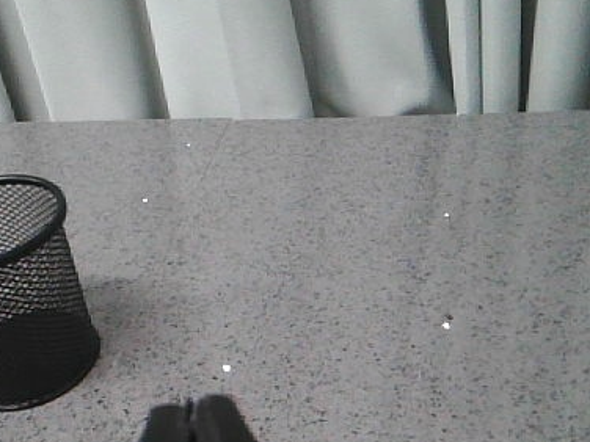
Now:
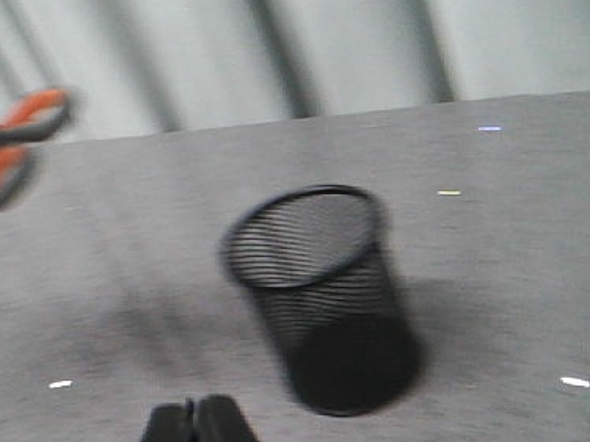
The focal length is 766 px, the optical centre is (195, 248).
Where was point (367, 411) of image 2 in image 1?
[33, 404]
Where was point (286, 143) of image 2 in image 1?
out of view
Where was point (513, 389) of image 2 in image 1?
[173, 377]
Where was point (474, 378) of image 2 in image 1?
[141, 368]
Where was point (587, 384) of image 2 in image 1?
[235, 370]
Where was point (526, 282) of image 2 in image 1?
[199, 281]
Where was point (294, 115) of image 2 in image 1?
[11, 118]
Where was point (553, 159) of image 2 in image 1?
[236, 174]
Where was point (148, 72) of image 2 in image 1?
out of view
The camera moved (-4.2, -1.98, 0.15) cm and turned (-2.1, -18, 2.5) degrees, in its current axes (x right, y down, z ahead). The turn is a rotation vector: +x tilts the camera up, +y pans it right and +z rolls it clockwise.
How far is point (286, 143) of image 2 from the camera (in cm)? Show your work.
Match in image 1: out of view, so can't triangulate
Depth ≈ 69.3 cm
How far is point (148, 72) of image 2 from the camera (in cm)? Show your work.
Match in image 1: out of view, so can't triangulate
Depth ≈ 81.6 cm
